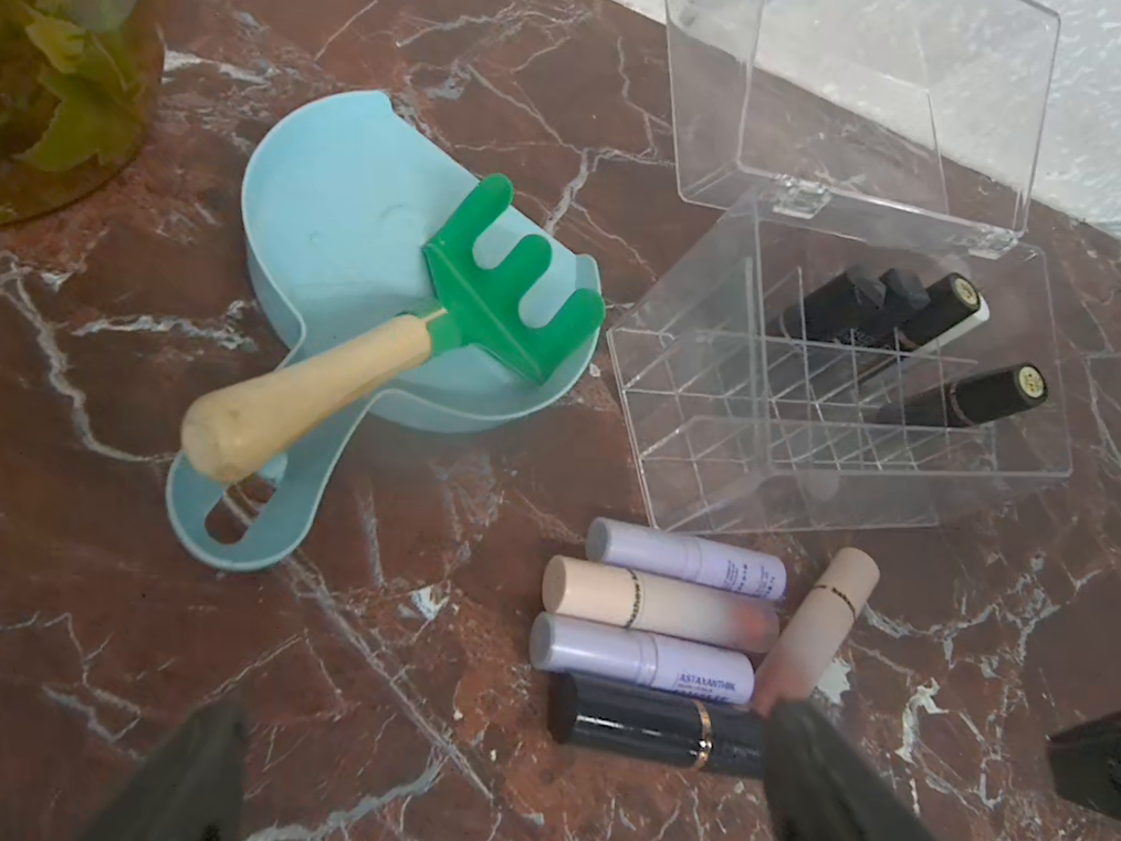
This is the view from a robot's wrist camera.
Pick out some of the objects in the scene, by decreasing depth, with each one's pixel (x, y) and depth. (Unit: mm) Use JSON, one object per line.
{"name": "black lipstick tube", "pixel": [985, 397], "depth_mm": 326}
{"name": "black lipstick tube", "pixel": [952, 300], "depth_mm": 322}
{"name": "light blue plastic tray", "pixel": [341, 199], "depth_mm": 303}
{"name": "black lipstick tube", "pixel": [850, 302], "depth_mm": 303}
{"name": "pink lip gloss tube", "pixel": [820, 624], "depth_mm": 289}
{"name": "pink lip gloss tube", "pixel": [715, 564], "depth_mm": 281}
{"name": "pink lip gloss tube", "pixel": [622, 598], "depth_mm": 256}
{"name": "pink lip gloss tube", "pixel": [557, 644], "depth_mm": 240}
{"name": "black lipstick tube", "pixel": [583, 710], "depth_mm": 232}
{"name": "green hand rake", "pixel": [229, 434], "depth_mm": 181}

